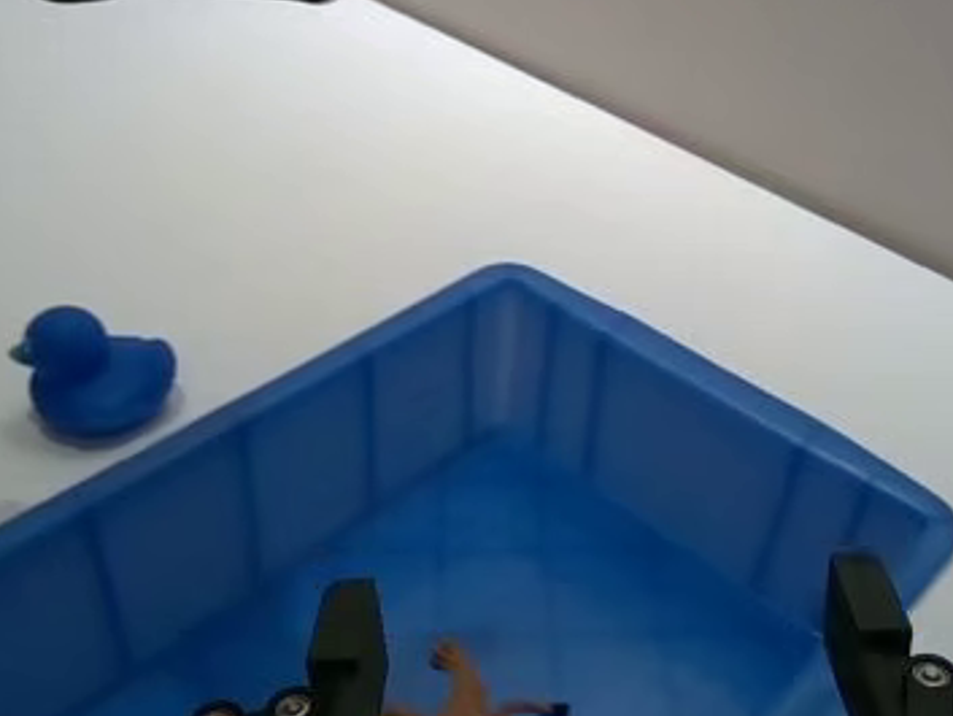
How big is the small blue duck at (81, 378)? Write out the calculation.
True span: about 5.5 cm
Endpoints: (11, 351), (162, 410)
Span in pixels = sqrt((162 - 11)^2 + (410 - 351)^2) = 162 px
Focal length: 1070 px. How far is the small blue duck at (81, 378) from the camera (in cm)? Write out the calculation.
Distance from the camera = focal length * true span / span in pixels = 1070 * 5.5 / 162 = 36.3 cm
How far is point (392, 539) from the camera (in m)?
0.354
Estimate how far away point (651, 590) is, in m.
0.351
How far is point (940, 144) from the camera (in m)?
0.523
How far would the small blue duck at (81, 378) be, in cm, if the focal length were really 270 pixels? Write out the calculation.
Distance from the camera = focal length * true span / span in pixels = 270 * 5.5 / 162 = 9.2 cm
